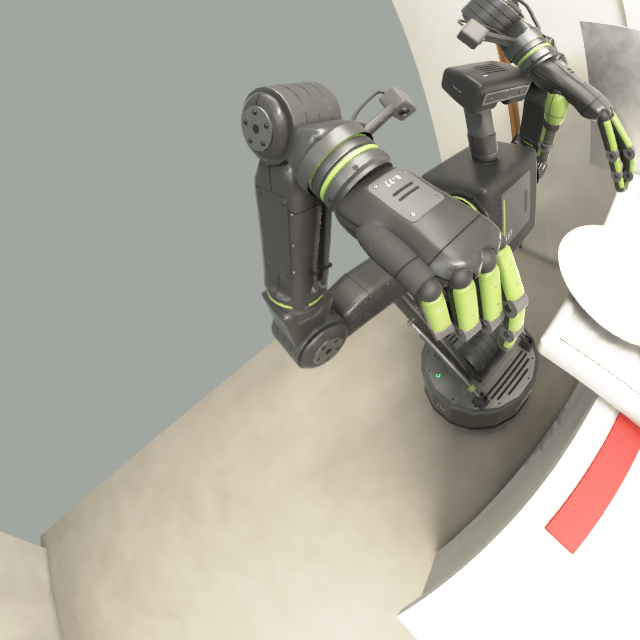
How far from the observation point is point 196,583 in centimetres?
101.8

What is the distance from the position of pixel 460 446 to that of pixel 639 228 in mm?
1065

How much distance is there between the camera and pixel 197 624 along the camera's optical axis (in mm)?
840

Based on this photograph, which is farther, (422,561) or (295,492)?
(295,492)

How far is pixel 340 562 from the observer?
3.121 feet

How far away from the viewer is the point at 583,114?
0.17m

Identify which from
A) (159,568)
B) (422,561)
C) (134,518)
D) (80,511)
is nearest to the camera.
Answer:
(422,561)

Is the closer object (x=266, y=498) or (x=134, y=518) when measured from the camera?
(x=266, y=498)

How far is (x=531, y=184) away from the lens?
530 mm

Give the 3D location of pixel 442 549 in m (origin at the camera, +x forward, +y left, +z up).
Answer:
(0.778, -0.443, -0.830)

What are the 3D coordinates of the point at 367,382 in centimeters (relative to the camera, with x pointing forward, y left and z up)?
(150.4, -24.7, -32.5)

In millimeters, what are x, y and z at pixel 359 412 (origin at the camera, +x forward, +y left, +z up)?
(1409, -196, -459)

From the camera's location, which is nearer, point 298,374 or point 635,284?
point 635,284

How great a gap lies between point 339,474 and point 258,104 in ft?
4.52

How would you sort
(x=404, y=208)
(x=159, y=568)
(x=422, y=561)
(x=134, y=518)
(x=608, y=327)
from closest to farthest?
(x=404, y=208)
(x=608, y=327)
(x=422, y=561)
(x=159, y=568)
(x=134, y=518)

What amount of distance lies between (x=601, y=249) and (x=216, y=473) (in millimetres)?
1855

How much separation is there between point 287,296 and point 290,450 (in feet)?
4.24

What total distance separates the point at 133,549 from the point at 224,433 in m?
1.10

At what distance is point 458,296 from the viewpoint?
0.16 meters

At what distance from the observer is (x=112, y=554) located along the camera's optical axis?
1.22m

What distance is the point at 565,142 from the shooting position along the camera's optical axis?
0.90m

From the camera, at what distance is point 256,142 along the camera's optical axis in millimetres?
194

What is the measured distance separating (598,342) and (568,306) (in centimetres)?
7.6
